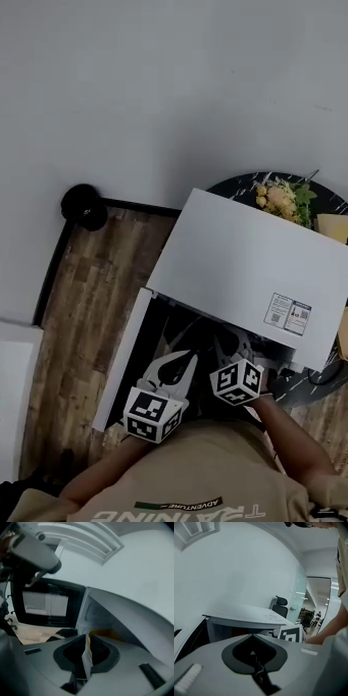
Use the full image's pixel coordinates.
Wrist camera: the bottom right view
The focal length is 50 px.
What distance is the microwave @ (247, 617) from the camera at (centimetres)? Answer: The camera is 21.2 cm from the microwave @ (247, 617).
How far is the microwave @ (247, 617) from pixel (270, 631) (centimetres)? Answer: Somewhere around 10.9 cm.
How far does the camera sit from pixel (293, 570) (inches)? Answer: Approximately 45.5 in.
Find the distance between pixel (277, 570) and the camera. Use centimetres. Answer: Somewhere near 90.8 cm.
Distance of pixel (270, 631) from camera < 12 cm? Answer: No
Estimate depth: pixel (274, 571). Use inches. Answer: 34.5 in.
